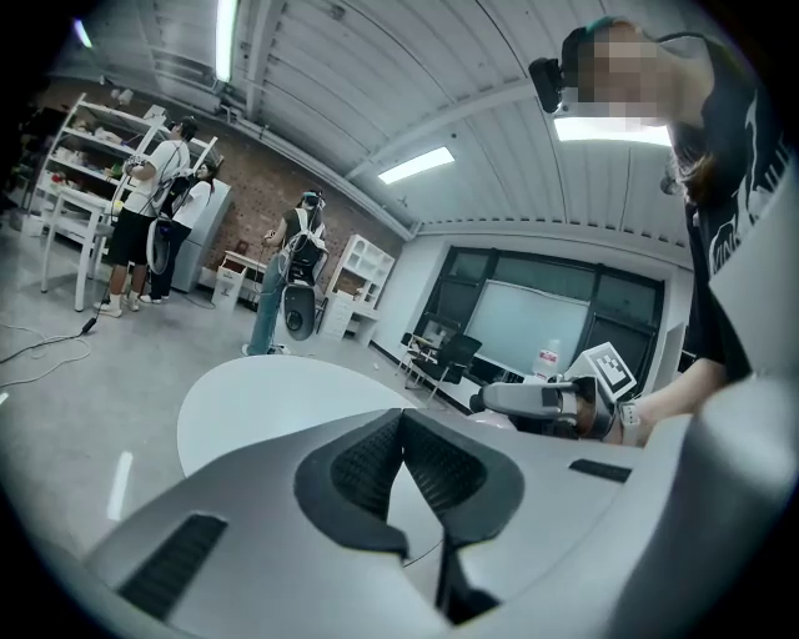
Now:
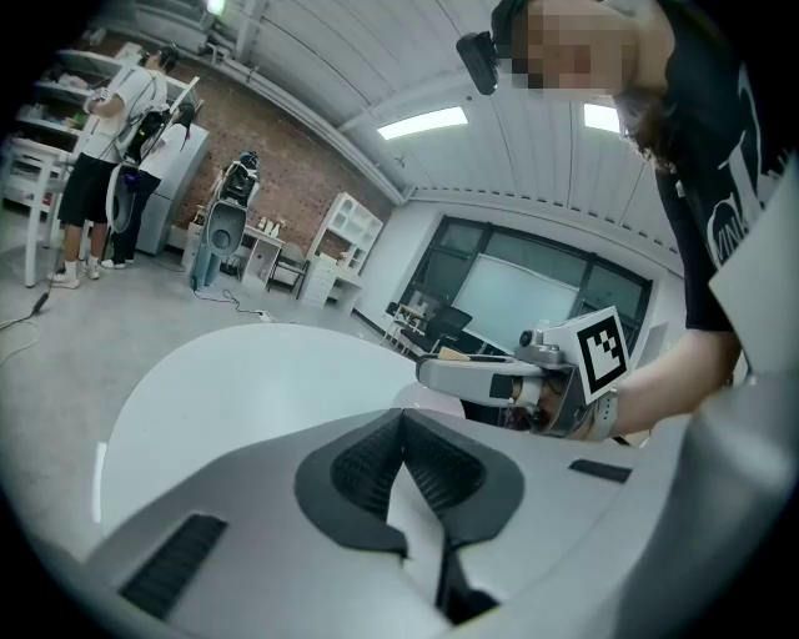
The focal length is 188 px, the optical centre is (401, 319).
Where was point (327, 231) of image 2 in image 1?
[343, 270]
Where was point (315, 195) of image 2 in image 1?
[330, 238]
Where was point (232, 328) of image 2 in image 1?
[249, 358]
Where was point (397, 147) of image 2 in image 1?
[399, 190]
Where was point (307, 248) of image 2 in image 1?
[326, 286]
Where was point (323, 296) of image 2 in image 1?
[341, 330]
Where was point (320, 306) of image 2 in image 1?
[338, 339]
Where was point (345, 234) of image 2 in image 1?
[359, 271]
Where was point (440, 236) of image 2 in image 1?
[449, 266]
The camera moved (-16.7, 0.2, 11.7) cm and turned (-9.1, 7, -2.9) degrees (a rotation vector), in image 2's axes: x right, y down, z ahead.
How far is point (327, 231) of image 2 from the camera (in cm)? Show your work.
Match in image 1: (343, 270)
Lens distortion: too large to triangulate
Depth ≈ 311.2 cm
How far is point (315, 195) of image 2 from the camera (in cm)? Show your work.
Match in image 1: (330, 238)
Lens distortion: too large to triangulate
Depth ≈ 270.7 cm
